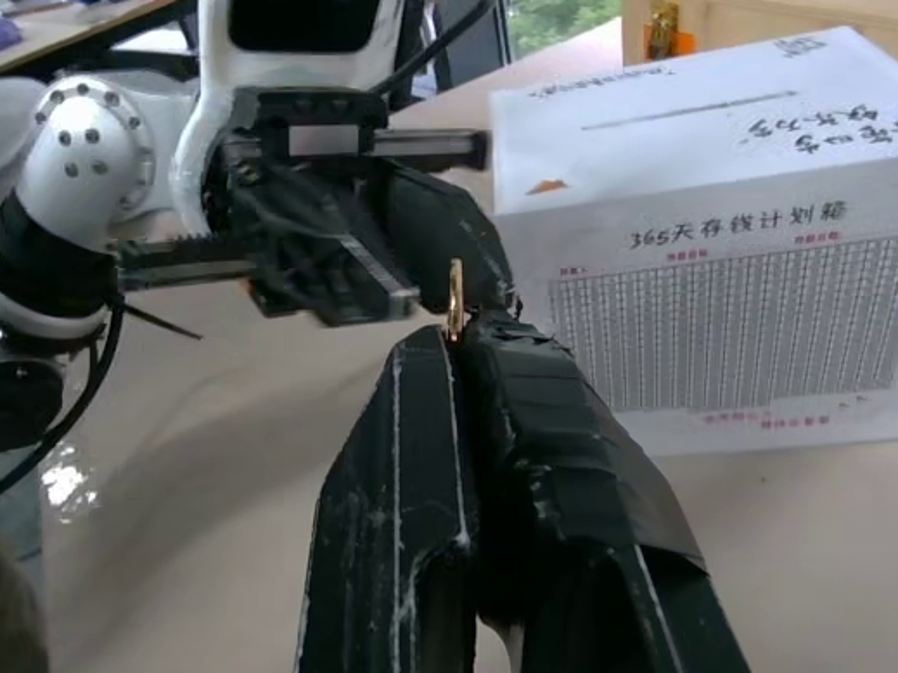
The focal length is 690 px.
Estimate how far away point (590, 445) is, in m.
0.064
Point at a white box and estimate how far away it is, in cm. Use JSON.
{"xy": [724, 218], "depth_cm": 23.1}
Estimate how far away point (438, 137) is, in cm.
19.9
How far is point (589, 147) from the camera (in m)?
0.261
